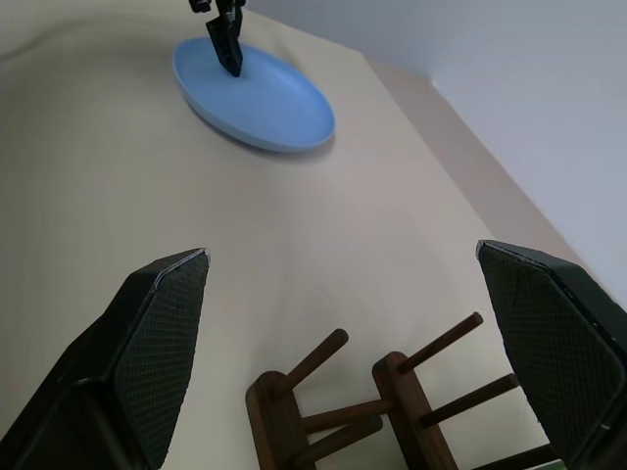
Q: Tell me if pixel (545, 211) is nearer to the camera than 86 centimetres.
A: Yes
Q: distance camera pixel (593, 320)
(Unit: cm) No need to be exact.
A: 6 centimetres
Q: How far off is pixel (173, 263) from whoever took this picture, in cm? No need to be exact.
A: 8 centimetres
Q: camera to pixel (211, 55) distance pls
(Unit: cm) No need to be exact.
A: 43 centimetres
